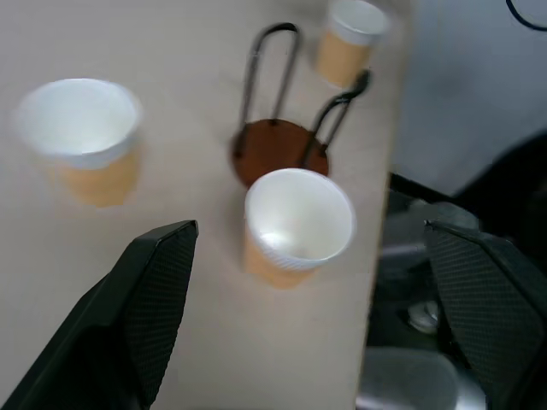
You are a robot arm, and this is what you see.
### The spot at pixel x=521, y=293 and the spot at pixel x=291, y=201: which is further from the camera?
The spot at pixel x=291, y=201.

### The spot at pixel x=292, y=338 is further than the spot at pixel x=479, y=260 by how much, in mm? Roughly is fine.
193 mm.

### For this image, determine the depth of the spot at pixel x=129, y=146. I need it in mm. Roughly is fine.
247 mm.

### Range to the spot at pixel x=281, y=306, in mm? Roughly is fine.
281 mm.

